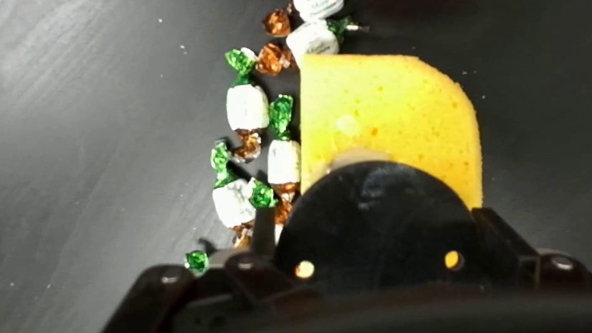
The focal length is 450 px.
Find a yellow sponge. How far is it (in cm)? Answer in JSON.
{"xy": [384, 105], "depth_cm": 16.7}
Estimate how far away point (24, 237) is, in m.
0.270
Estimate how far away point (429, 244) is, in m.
0.145
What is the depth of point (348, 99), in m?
0.169
